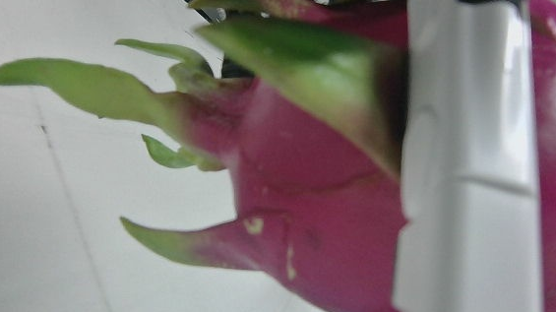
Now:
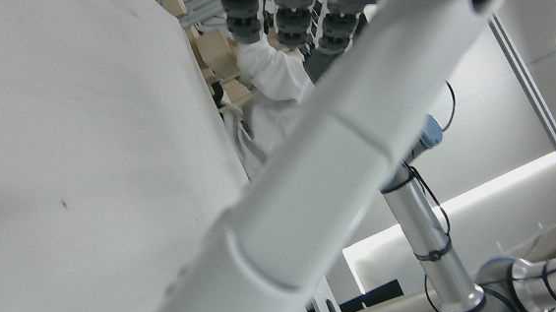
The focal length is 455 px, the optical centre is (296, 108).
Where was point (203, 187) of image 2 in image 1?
hidden
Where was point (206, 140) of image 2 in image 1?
hidden
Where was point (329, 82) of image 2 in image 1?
moved
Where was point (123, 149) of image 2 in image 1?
hidden
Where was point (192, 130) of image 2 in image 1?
hidden
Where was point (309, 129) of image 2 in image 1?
moved
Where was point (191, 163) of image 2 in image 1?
hidden
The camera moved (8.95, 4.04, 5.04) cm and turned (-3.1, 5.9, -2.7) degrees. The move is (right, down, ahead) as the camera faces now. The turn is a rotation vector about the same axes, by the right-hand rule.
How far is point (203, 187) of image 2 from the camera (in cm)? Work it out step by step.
Match in image 1: hidden, so can't triangulate
Depth by eye ≈ 91.6 cm
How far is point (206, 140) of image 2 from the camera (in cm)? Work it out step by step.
Match in image 1: hidden, so can't triangulate
Depth by eye ≈ 111.2 cm
